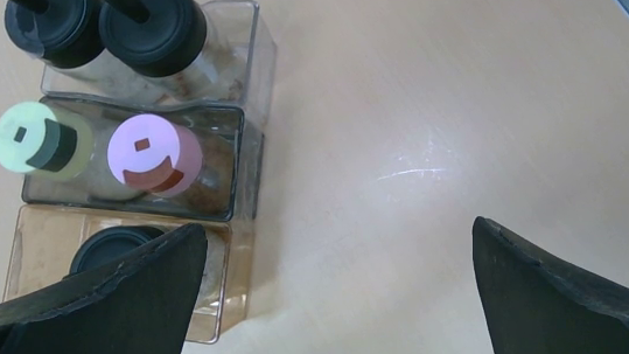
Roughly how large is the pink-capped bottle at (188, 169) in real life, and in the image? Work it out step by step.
Real span ≈ 7.9 cm
Endpoints: (110, 143), (231, 184)
Span in the image = √((231 - 110)² + (184 - 143)²) = 128 px
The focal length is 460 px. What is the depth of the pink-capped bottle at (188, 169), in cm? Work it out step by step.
Distance = focal length × real span / span in the image = 460 × 7.9 / 128 = 28.4 cm
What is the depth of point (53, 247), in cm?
35.4
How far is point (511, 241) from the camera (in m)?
0.118
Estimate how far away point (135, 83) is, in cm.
34.0
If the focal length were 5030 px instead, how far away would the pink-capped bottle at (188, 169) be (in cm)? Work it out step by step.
Distance = focal length × real span / span in the image = 5030 × 7.9 / 128 = 310.4 cm
